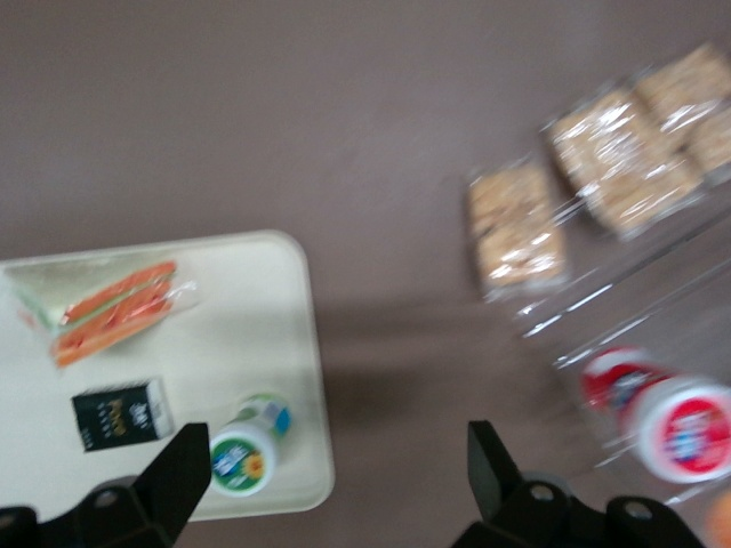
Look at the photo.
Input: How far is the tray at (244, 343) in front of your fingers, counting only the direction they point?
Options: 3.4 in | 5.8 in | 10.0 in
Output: 10.0 in
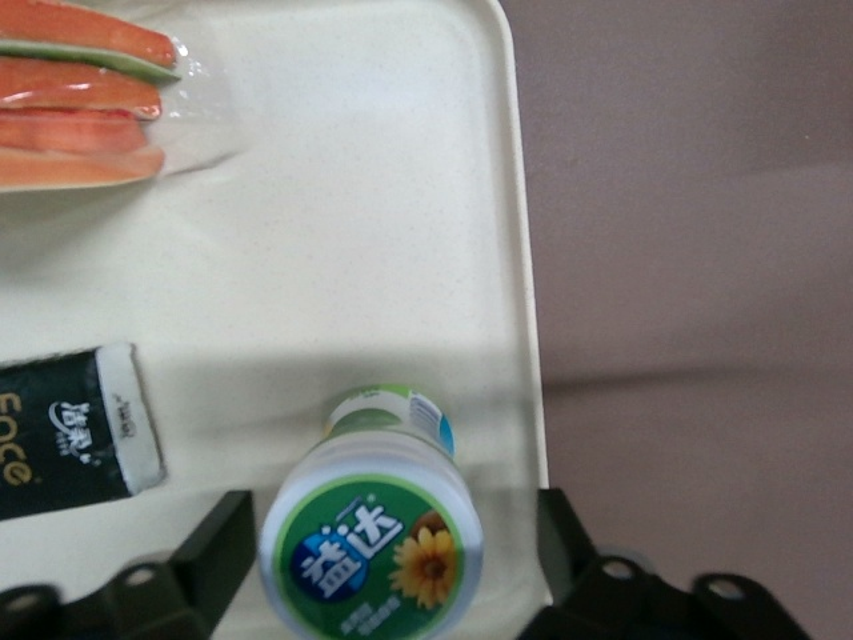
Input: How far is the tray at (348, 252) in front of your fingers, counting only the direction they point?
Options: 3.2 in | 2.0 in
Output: 2.0 in
